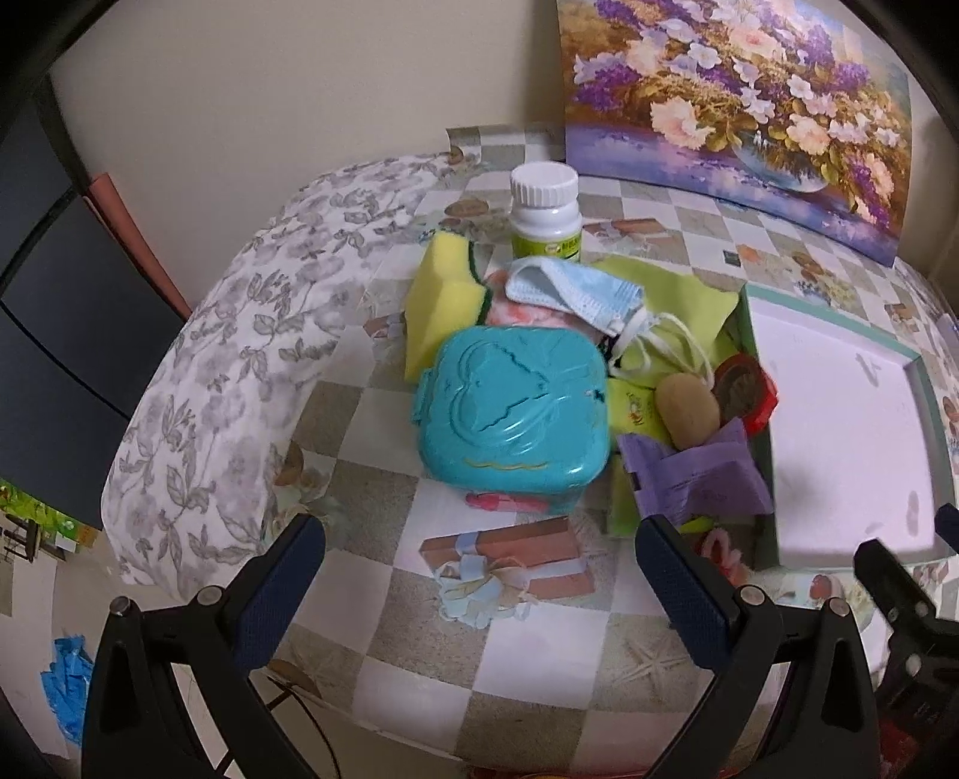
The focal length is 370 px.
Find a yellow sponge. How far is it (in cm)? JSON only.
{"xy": [448, 296], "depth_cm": 18.9}
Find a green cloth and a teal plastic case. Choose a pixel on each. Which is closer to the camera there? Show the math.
Green cloth: pixel (681, 296), depth ~ 22.7 cm
Teal plastic case: pixel (510, 404), depth ~ 15.3 cm
Depths: 15.3 < 22.7
Closer to the camera: teal plastic case
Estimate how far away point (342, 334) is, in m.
0.314
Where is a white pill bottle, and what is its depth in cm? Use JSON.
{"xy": [544, 217], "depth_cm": 23.8}
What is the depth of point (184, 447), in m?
0.286
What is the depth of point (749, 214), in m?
0.333
